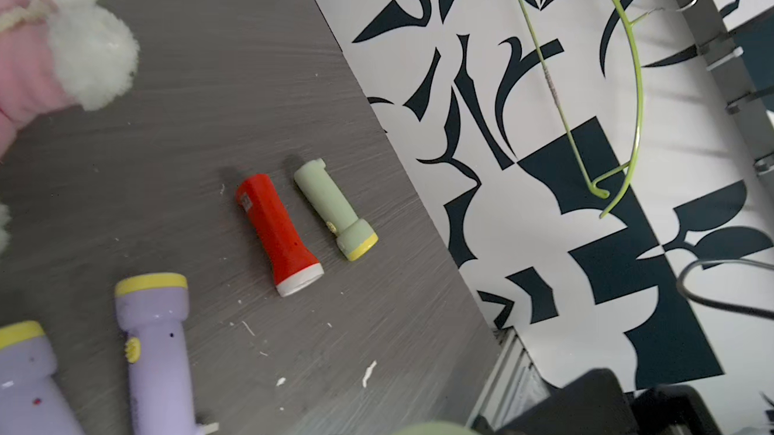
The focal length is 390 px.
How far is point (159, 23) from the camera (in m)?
0.43
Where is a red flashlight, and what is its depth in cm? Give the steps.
Location: (278, 235)
Edge pixels: (248, 177), (304, 288)
Span in pixels = sqrt((304 - 248)^2 + (288 - 177)^2) = 124 px
Actual span: about 12.0 cm
Depth = focal length * actual span / span in pixels = 390 * 12.0 / 124 = 37.7 cm
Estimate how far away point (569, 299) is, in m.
0.70
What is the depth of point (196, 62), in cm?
44.5
